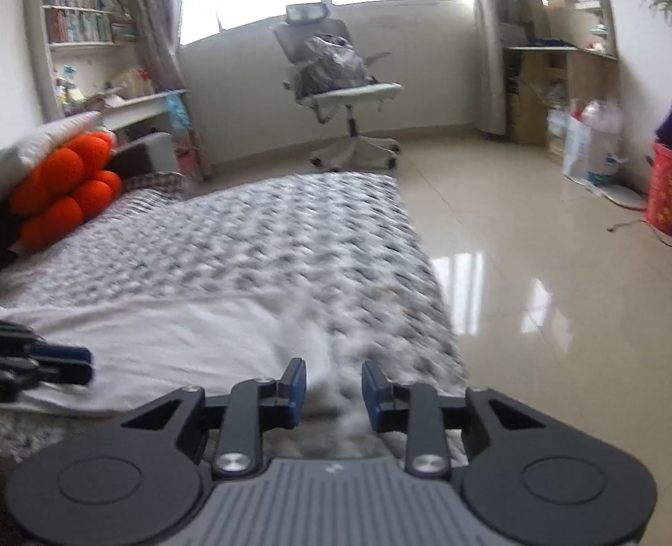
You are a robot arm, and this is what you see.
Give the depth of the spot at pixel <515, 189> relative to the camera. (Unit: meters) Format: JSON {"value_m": 1.38}
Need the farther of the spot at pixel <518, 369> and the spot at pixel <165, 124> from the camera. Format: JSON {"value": "spot at pixel <165, 124>"}
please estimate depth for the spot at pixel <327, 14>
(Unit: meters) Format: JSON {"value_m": 1.71}
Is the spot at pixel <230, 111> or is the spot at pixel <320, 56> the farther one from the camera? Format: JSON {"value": "spot at pixel <230, 111>"}
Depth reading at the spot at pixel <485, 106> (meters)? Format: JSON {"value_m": 2.04}
